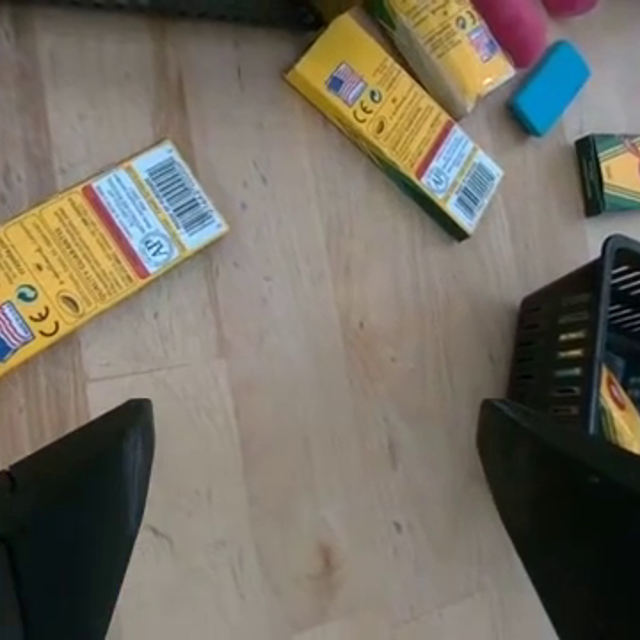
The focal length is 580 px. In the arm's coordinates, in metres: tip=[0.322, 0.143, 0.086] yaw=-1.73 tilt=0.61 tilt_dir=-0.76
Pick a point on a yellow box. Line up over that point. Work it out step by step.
Yellow box: pixel (52, 267)
Where the gripper would land: (194, 410)
Error right in the image ≈ -0.047 m
Error up in the image ≈ 0.042 m
Image right, in the arm's axes = (cos(yaw), sin(yaw)) = (cos(-1.73), sin(-1.73)) = (-0.159, -0.987)
Image up, in the arm's axes = (-sin(yaw), cos(yaw)) = (0.987, -0.159)
Move = error right × image right + error up × image up = -0.047 × (-0.159, -0.987) + 0.042 × (0.987, -0.159) = (0.049, 0.040) m
Target = tip + move = (0.322, 0.143) + (0.049, 0.040) = (0.371, 0.183) m
Length of the move = √(0.049² + 0.040²) = 0.063 m
Lined up to begin with (within 0.02 m)? 0.063 ≥ 0.02, so no
